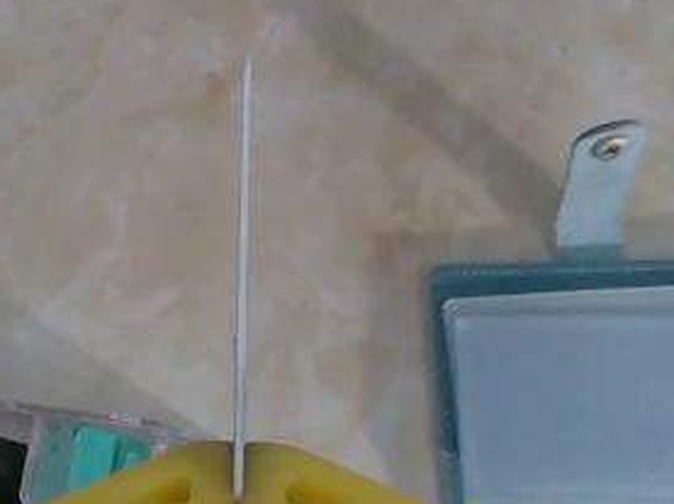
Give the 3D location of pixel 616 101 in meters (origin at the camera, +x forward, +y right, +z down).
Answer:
(0.346, 0.098, -0.054)

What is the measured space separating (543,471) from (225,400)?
9.7 cm

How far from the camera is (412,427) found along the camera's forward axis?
30.3 cm

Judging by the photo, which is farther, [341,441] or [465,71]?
[465,71]

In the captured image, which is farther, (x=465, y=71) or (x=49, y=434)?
(x=465, y=71)

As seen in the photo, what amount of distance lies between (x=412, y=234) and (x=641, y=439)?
0.303ft

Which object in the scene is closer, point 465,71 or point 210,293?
point 210,293

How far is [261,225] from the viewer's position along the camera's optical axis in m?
0.33

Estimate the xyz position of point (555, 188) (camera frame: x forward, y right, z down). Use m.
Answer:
(0.333, 0.073, -0.022)

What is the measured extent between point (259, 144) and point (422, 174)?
58 millimetres

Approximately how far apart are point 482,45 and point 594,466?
153 millimetres

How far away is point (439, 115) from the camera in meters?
0.34

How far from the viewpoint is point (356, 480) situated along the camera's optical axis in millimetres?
86

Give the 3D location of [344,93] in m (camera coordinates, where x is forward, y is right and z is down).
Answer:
(0.350, 0.002, -0.058)

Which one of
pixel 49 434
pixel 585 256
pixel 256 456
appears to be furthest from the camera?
pixel 585 256

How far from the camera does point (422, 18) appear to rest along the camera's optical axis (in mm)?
361

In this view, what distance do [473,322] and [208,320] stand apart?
8.5cm

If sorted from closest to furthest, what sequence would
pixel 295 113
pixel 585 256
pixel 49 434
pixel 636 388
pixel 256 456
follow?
pixel 256 456 < pixel 49 434 < pixel 636 388 < pixel 585 256 < pixel 295 113

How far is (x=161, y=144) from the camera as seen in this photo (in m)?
0.34

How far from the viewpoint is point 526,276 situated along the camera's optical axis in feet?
1.03

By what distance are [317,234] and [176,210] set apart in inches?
1.98

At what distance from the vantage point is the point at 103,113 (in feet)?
1.14

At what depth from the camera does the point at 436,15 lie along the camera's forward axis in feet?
1.19
